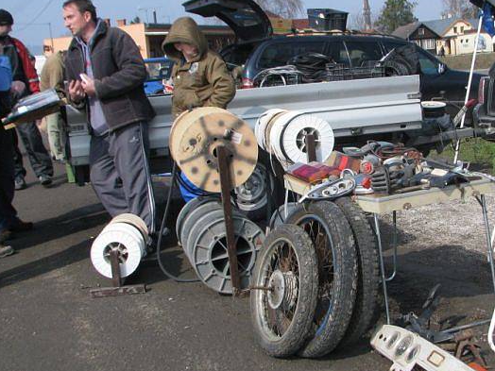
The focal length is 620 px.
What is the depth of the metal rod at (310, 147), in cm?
446.9
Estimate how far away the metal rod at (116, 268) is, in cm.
450.4
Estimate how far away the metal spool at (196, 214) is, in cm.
468.0
